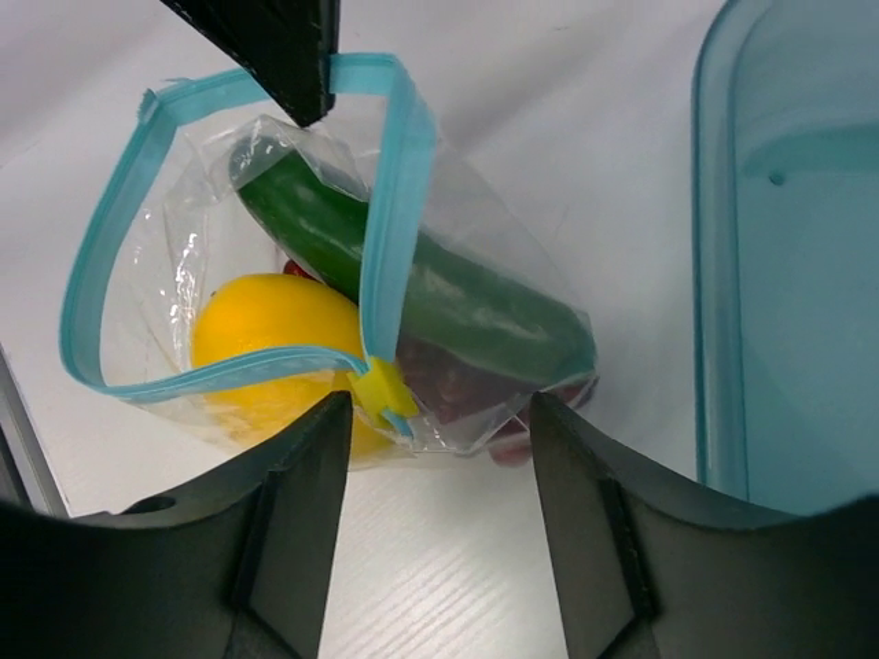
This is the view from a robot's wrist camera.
1. sideways move needed to align with the yellow lemon?
Left: 6.2 cm.
2. sideways move needed to align with the light blue zipper @ 187,102?
Left: 9.4 cm.
3. fingertips to the yellow lemon, forward component along the approach axis only?
~4.4 cm.
4. How much does the wrist need to advance for the fingertips to be even with the light blue zipper @ 187,102?
~11.4 cm.
